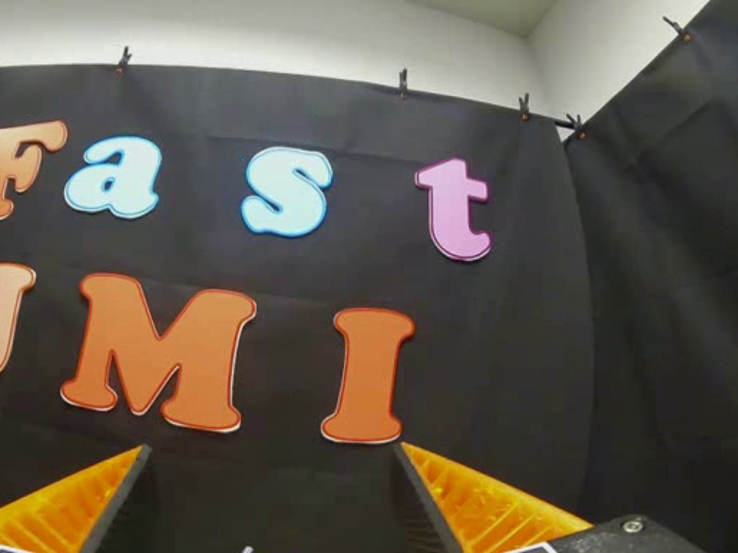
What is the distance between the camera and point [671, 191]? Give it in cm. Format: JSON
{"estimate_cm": 87.1}
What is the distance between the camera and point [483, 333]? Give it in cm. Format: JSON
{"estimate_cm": 90.2}
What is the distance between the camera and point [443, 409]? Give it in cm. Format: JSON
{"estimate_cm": 82.5}
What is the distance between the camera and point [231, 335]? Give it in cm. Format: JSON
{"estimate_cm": 78.2}
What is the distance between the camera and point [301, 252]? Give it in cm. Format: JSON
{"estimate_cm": 87.9}
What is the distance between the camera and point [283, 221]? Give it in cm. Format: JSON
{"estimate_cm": 89.9}
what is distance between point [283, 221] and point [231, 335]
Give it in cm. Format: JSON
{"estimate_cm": 27.9}
